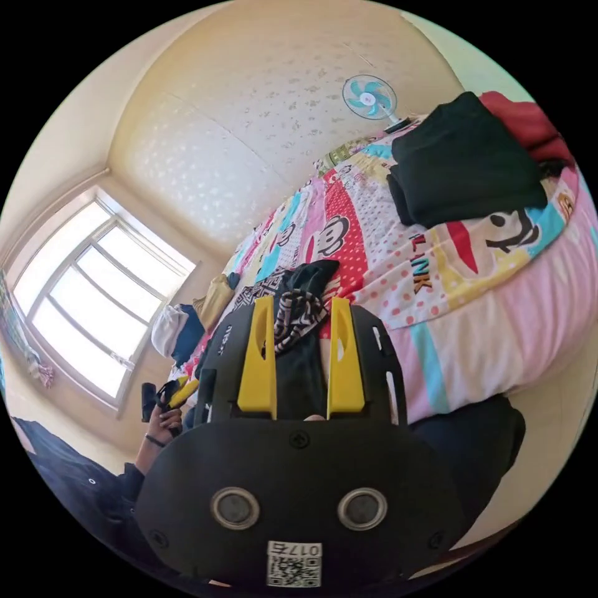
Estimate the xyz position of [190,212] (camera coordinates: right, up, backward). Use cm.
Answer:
(-124.0, 104.9, -159.6)

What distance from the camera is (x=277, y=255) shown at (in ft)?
2.211

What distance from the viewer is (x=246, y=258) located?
113.9cm

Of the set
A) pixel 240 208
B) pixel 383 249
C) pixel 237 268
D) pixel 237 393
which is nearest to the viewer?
pixel 237 393

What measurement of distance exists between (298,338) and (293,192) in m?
1.610

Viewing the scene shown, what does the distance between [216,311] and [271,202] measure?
129.2 centimetres

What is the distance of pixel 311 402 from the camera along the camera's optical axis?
0.631ft

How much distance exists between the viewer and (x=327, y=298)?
0.916 feet

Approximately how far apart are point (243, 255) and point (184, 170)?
121.4cm

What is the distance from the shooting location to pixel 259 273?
70.2 centimetres

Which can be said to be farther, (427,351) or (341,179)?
(341,179)

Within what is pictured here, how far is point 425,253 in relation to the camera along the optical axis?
171 millimetres

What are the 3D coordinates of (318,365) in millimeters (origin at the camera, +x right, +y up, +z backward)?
(25, -77, -216)

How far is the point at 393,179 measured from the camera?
0.298 m

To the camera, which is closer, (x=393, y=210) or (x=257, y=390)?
(x=257, y=390)

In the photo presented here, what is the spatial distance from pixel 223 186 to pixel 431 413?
6.612ft

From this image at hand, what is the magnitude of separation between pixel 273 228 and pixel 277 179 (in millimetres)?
725

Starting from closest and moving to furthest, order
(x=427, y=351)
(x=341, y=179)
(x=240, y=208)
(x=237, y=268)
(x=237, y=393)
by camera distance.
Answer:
1. (x=237, y=393)
2. (x=427, y=351)
3. (x=341, y=179)
4. (x=237, y=268)
5. (x=240, y=208)

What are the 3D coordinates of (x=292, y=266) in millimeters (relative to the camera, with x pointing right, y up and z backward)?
(-21, 119, -527)

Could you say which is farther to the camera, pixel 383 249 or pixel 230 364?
pixel 383 249

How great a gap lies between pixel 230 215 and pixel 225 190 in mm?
285

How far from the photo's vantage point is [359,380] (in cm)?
6.7

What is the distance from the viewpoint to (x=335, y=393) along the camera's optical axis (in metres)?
0.063
